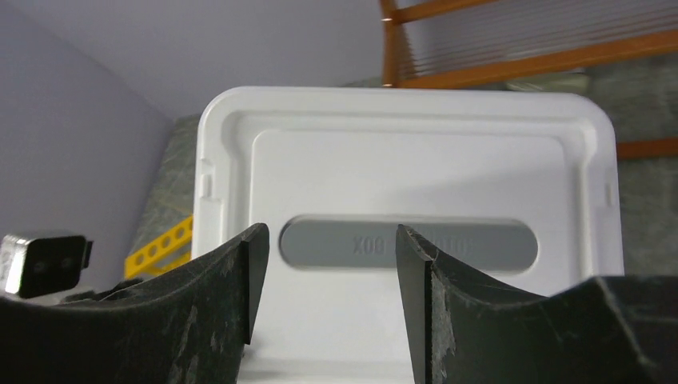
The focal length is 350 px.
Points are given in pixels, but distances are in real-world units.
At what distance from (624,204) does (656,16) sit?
209 millimetres

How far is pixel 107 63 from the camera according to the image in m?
0.751

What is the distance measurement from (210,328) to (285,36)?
23.72 inches

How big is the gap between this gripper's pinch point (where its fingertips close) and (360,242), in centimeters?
8.1

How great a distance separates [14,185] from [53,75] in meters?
0.228

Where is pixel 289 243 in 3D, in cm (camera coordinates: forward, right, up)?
(22.9, -3.7, -3.5)

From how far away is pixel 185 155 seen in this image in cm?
82.4

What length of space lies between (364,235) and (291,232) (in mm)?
48

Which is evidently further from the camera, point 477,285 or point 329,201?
point 329,201

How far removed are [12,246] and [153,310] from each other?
0.828 ft

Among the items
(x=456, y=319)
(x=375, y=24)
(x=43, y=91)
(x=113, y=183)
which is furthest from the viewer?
(x=113, y=183)

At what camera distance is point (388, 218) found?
0.752 ft

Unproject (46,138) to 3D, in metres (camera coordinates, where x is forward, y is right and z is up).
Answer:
(0.665, -0.579, 0.100)

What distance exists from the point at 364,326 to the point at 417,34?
17.14 inches

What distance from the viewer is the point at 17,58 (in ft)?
2.078

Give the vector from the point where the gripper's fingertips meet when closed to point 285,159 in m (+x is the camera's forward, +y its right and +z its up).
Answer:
(0.088, -0.035, 0.040)

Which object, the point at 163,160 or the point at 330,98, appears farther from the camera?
the point at 163,160

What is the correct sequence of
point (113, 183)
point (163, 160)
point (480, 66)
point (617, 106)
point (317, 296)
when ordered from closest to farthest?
1. point (317, 296)
2. point (480, 66)
3. point (617, 106)
4. point (113, 183)
5. point (163, 160)

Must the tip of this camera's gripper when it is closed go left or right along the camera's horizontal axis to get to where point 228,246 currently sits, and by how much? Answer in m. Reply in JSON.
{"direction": "left", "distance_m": 0.033}

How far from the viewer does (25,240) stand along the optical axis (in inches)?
9.03

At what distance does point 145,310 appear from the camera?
61 millimetres

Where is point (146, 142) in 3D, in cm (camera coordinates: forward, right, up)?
(85.3, -49.1, 12.0)

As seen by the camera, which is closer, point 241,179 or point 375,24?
point 241,179

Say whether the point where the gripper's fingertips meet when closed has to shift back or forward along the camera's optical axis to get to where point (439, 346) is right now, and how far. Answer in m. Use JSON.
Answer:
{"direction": "back", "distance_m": 0.068}

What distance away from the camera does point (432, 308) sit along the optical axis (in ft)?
0.285

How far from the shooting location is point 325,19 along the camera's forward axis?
1.831 ft

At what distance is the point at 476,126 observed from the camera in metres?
0.234
